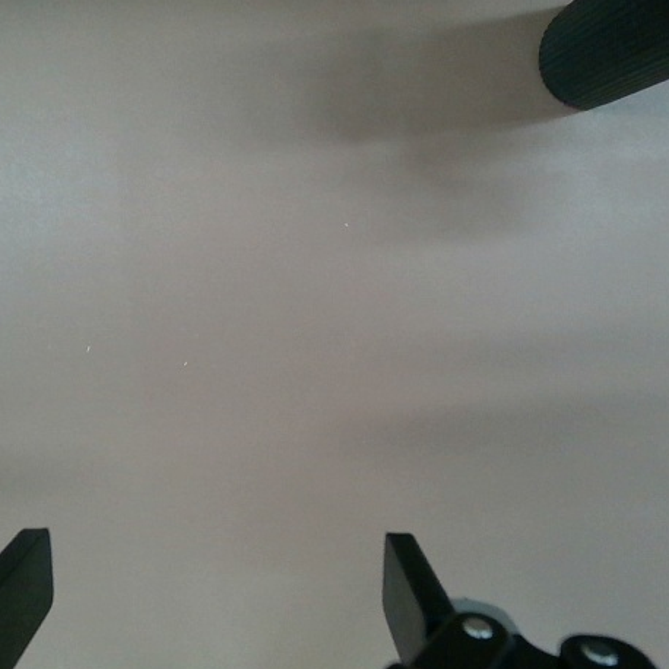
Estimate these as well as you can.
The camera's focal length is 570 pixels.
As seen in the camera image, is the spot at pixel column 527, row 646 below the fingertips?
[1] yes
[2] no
[1]
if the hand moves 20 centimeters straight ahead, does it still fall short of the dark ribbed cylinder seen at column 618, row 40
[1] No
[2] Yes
[2]
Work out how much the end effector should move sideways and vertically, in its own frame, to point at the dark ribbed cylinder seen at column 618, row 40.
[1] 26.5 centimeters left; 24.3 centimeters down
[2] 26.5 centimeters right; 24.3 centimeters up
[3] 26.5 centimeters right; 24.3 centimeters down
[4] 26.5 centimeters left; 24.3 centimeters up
[2]
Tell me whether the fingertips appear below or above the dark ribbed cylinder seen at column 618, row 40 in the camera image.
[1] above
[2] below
[2]
